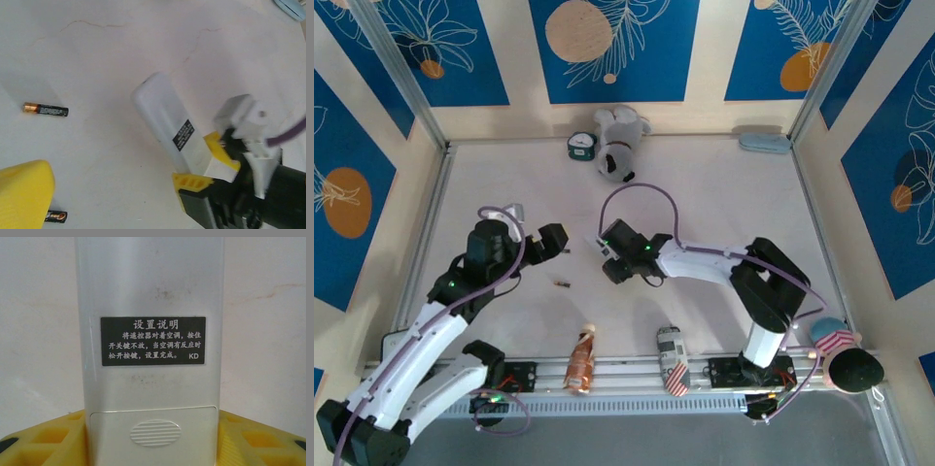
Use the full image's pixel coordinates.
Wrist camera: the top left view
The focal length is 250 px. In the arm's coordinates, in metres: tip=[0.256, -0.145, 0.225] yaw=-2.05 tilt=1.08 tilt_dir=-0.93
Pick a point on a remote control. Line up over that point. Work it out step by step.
Remote control: at (162, 117)
Spot straight below the gripper: (42, 192)
Error right in the picture ≈ 0.083 m
Error up in the picture ≈ 0.071 m
Picture right, in the arm's axes = (cos(yaw), sin(yaw)) = (cos(-2.05), sin(-2.05)) = (-0.461, -0.887)
Picture up, in the arm's axes = (-sin(yaw), cos(yaw)) = (0.887, -0.461)
Move = error right × picture right + error up × picture up = 0.083 × (-0.461, -0.887) + 0.071 × (0.887, -0.461) = (0.025, -0.106) m
Goal = tip + move = (0.256, -0.145) + (0.025, -0.106) = (0.281, -0.251) m
Distance to move = √(0.025² + (-0.106)²) = 0.109 m
Already lined up (within 0.02 m)? 0.109 ≥ 0.02, so no
